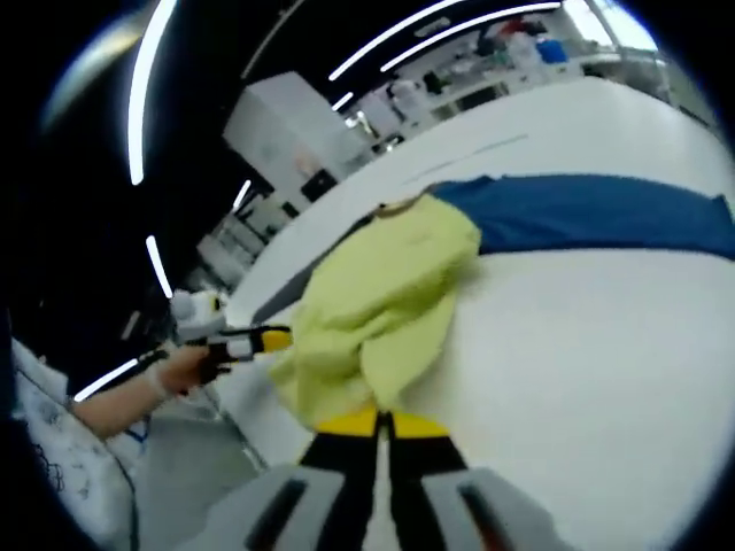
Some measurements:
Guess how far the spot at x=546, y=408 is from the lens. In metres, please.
The spot at x=546, y=408 has a depth from the camera of 0.101 m.
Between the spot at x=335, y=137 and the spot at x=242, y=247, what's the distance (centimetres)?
The spot at x=335, y=137 and the spot at x=242, y=247 sit about 413.5 cm from each other.
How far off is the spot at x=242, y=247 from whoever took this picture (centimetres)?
The distance between the lens and the spot at x=242, y=247 is 535.0 cm.
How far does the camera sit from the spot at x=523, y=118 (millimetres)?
In this image, the depth of the spot at x=523, y=118 is roughly 363 mm.
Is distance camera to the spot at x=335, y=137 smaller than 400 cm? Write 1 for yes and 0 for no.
1
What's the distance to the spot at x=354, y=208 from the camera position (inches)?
The estimated depth of the spot at x=354, y=208 from the camera is 25.1 in.
